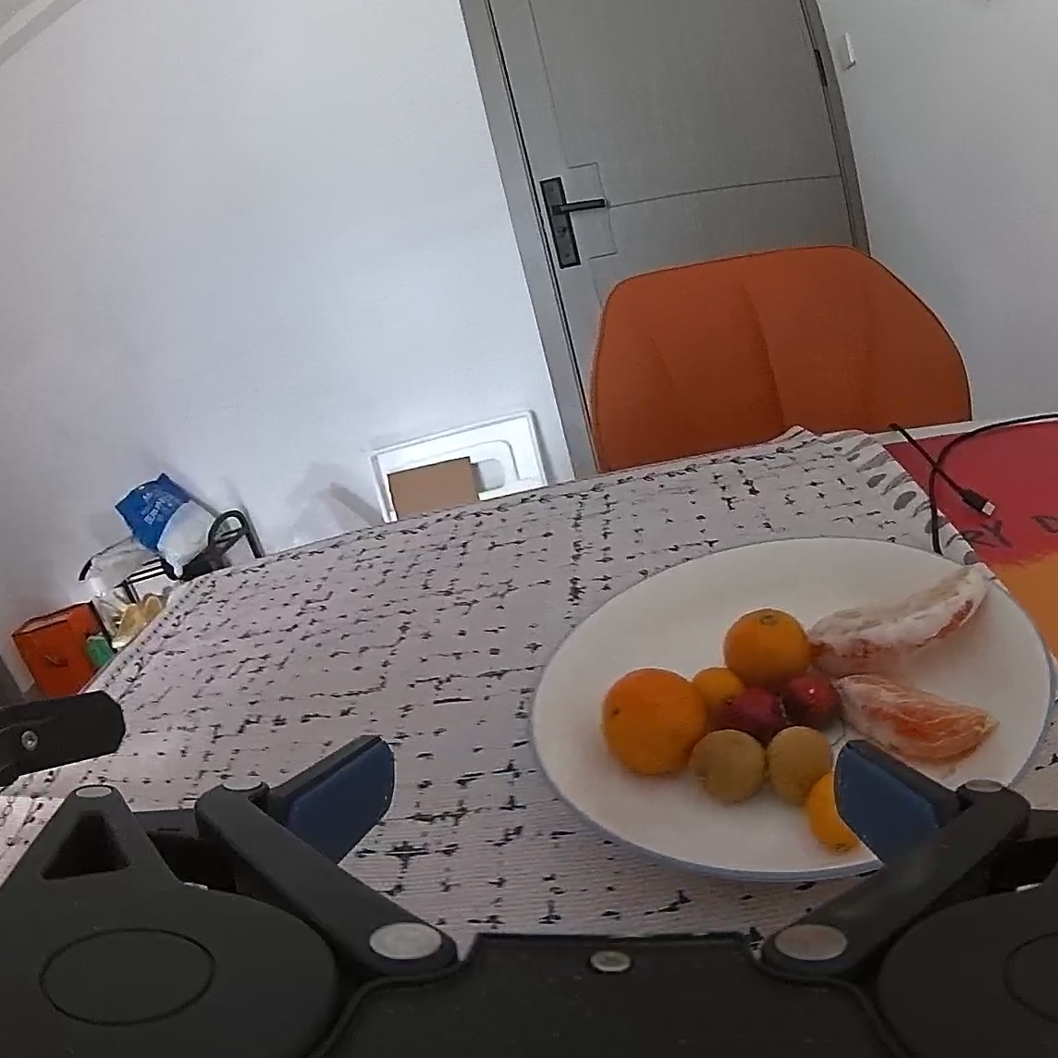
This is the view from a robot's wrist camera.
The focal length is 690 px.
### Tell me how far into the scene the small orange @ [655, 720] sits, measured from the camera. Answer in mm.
about 251 mm

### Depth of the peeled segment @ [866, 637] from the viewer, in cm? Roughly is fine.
about 27 cm

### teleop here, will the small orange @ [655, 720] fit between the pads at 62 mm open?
yes

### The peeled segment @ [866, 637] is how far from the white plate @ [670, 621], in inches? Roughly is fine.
about 4 in

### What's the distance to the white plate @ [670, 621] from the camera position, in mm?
about 328 mm

